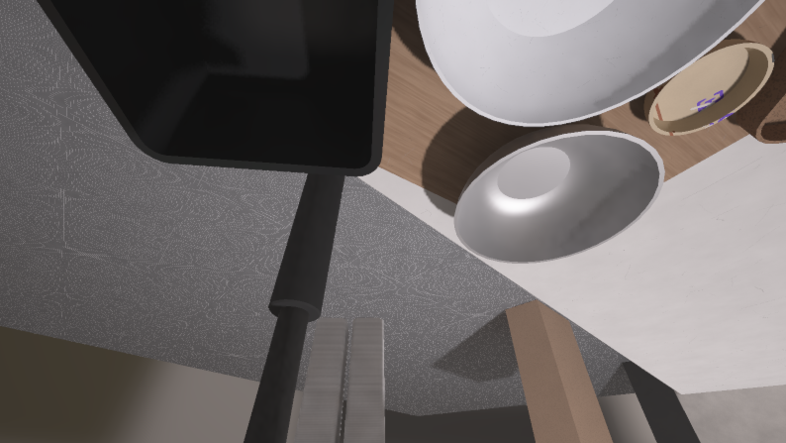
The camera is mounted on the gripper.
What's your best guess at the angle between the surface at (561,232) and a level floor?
Approx. 59°
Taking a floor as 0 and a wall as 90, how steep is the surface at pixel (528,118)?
Approx. 68°
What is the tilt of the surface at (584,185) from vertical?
Approx. 51°
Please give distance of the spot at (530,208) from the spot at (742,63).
Approx. 164 mm
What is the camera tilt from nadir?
Approx. 48°
